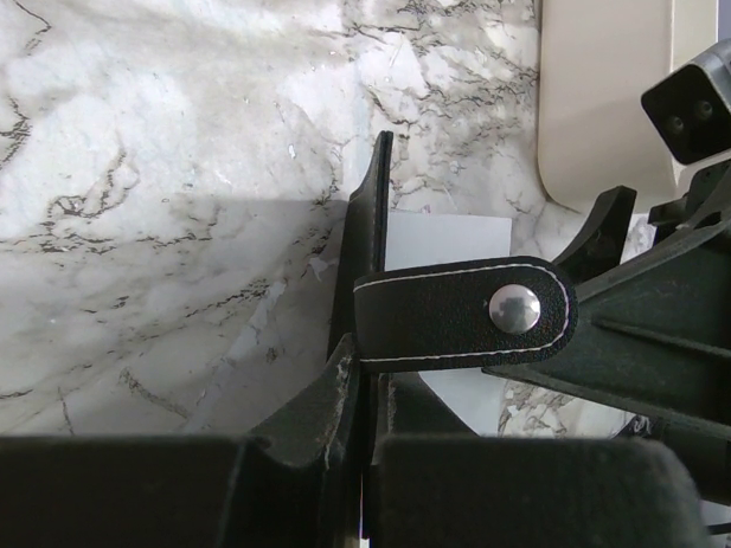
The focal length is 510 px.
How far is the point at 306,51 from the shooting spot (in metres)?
0.197

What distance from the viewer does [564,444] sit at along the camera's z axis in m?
0.033

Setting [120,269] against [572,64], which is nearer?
[120,269]

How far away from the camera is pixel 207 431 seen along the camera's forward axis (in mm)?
169

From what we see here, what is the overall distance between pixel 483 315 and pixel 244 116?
12.4 cm

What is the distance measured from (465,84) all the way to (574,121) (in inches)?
2.98

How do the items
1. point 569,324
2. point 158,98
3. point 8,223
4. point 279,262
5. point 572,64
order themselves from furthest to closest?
point 572,64 > point 279,262 > point 158,98 > point 8,223 > point 569,324

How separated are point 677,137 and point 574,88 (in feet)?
0.274

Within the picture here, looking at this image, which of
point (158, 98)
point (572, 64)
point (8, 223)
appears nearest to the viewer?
point (8, 223)

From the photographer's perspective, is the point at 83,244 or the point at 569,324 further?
the point at 83,244

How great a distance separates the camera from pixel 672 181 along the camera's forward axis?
26.1 cm

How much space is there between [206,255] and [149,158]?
0.034 metres

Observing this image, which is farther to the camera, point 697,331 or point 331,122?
point 331,122

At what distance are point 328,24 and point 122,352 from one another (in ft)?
0.471

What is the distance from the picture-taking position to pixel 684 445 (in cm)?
41.6

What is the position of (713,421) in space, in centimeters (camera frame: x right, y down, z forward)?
(10.6, 4.5, 14.7)

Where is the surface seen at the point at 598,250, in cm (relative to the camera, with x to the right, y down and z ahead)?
(10.8, -1.1, 23.0)

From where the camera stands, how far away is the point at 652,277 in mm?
154

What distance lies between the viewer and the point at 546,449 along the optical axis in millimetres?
33

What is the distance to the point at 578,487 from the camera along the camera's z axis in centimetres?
3.1

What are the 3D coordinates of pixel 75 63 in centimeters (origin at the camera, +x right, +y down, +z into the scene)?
(-7.9, -5.7, 14.5)

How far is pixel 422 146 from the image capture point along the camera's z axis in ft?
0.793

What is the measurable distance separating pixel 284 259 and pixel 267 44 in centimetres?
7.7
